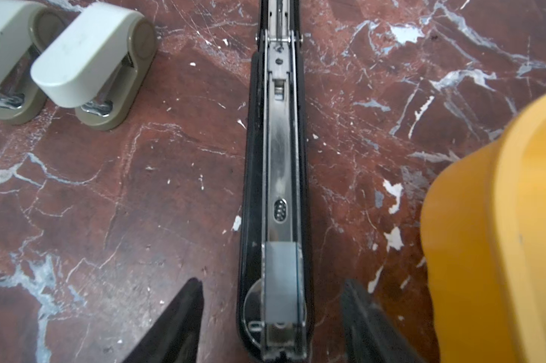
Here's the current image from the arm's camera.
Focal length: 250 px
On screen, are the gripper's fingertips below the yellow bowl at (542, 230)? Yes.
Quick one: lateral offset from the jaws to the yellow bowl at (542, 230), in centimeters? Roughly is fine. Right 14 cm.
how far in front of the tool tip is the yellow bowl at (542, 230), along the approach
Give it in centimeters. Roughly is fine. 4 cm.
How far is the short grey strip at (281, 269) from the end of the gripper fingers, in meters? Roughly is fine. 0.01 m.
